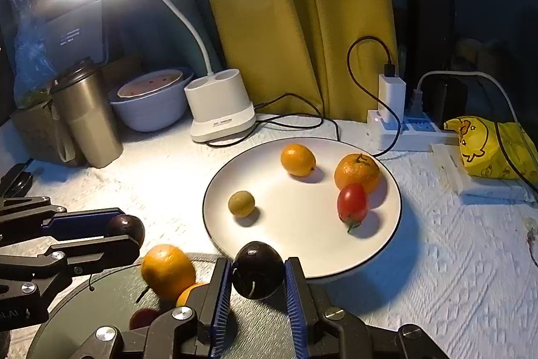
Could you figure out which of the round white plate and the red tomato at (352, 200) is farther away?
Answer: The round white plate.
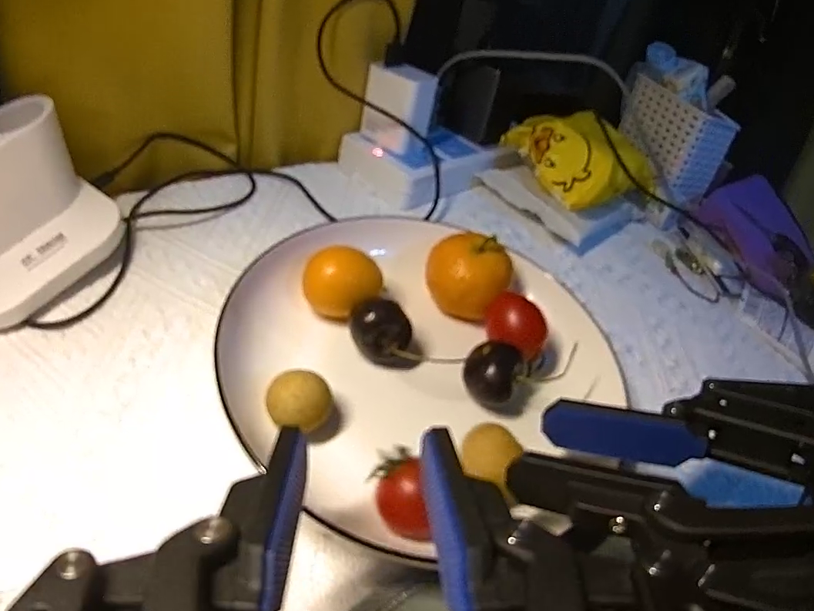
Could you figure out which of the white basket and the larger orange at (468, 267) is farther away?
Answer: The white basket.
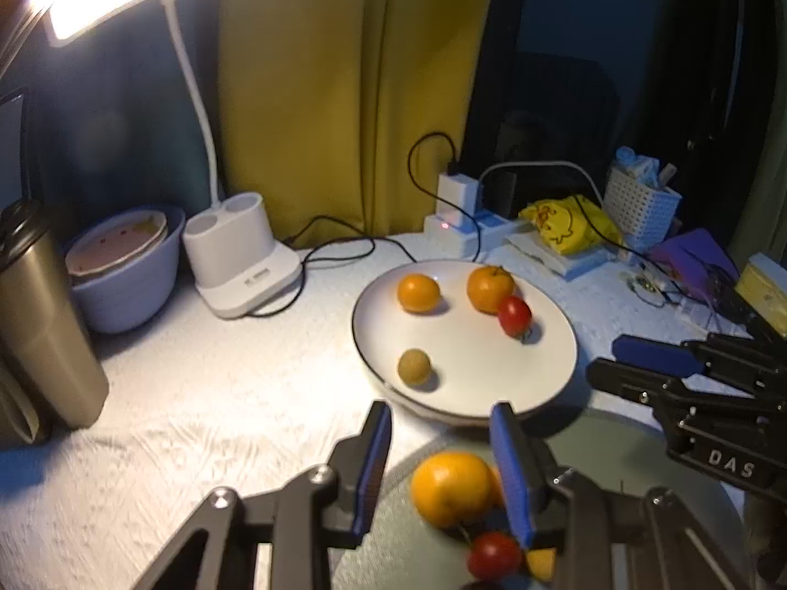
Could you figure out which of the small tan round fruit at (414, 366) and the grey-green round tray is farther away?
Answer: The small tan round fruit.
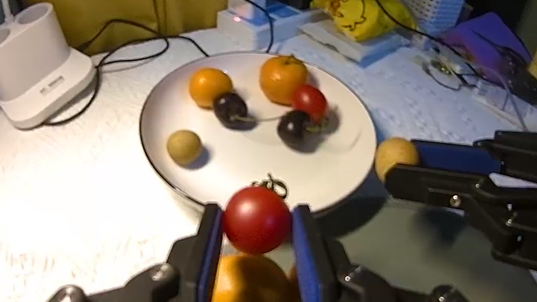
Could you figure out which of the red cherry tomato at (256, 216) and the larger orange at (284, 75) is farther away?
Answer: The larger orange.
